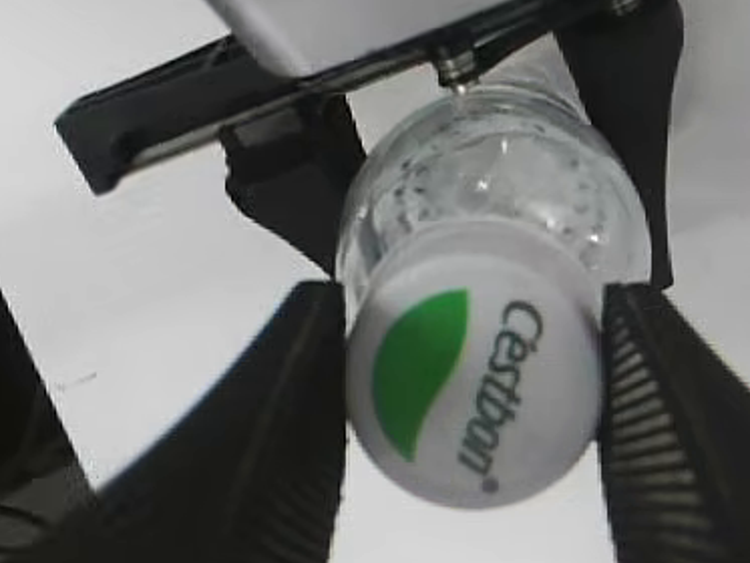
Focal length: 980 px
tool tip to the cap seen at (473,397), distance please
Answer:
1.5 centimeters
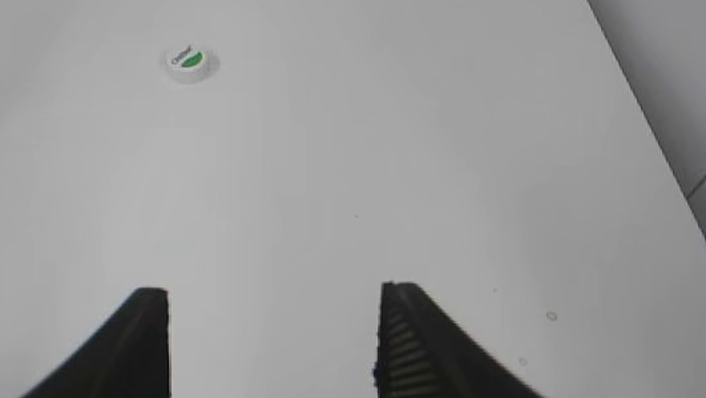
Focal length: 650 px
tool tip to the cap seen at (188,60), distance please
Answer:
37.5 centimeters
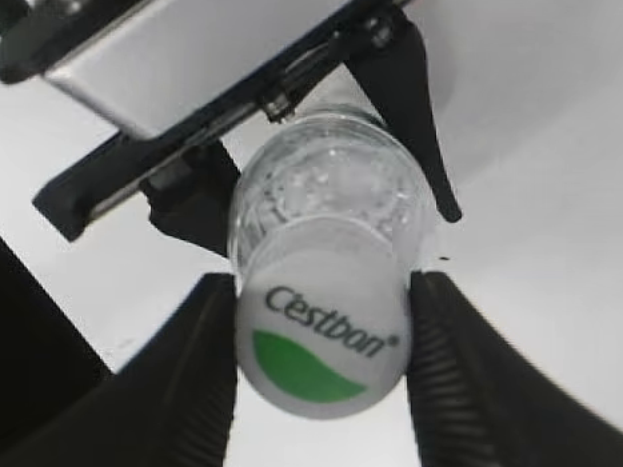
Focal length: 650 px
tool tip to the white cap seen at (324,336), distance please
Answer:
1.1 centimeters
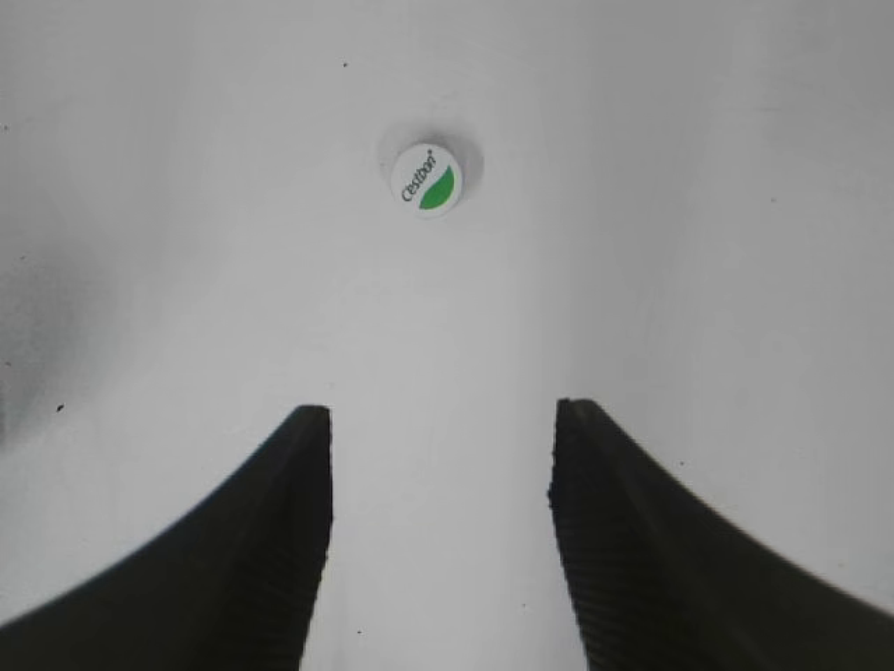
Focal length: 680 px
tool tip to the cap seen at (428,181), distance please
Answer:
17.6 centimeters
